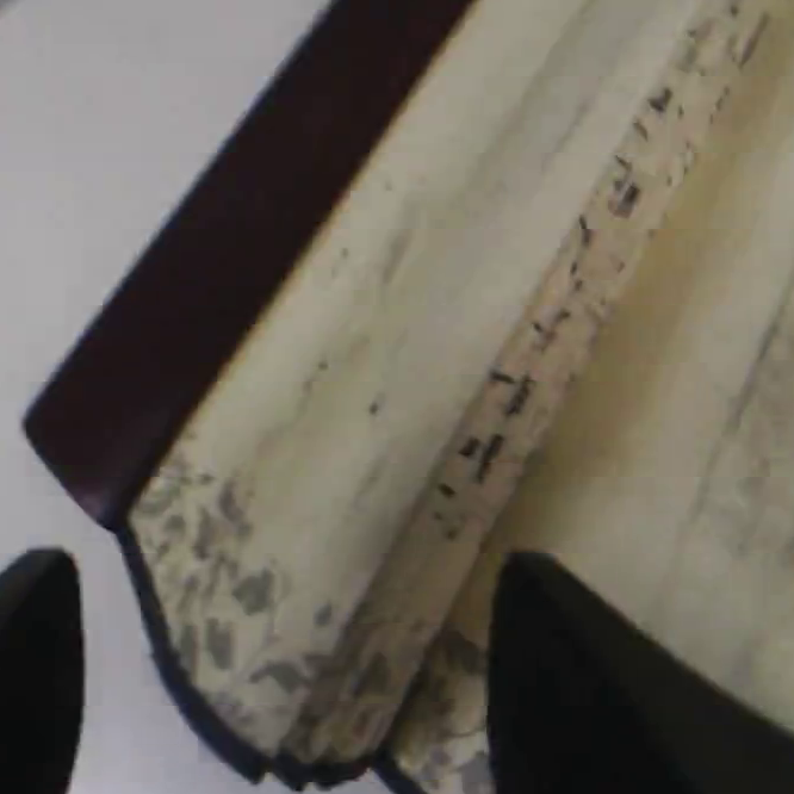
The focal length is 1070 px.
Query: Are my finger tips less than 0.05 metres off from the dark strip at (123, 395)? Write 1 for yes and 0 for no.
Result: 0
